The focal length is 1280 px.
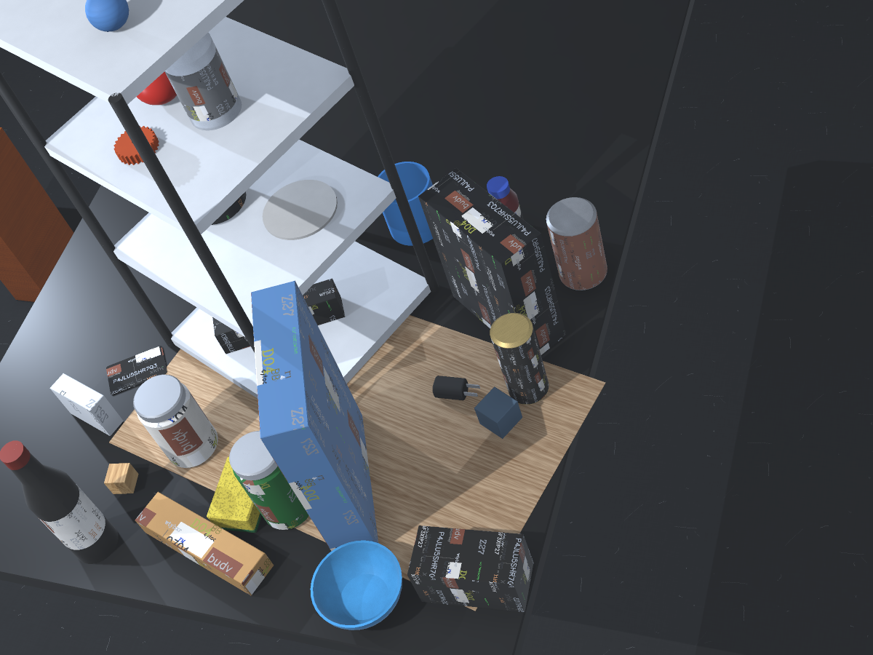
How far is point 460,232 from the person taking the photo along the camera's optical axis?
1571 mm

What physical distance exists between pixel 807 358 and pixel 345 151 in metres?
1.15

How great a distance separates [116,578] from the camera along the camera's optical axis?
1.63m

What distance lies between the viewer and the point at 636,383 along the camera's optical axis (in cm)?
268.2

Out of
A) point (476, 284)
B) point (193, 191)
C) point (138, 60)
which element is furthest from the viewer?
point (476, 284)

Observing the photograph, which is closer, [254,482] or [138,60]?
[138,60]

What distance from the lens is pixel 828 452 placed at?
2487 millimetres

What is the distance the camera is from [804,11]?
10.597 feet

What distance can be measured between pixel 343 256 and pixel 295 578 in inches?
19.58

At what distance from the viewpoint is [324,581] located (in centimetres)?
153.1

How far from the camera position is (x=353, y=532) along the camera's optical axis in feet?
5.00

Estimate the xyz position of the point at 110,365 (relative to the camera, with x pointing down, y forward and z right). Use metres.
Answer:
(0.055, 1.847, -0.469)

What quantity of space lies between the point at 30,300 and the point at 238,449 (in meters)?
1.88

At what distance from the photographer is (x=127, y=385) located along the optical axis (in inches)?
71.56

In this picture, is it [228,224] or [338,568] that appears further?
[228,224]

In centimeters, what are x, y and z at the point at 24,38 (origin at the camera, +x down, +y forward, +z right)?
(-30.0, 132.8, -42.7)

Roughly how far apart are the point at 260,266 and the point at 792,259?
5.057 ft
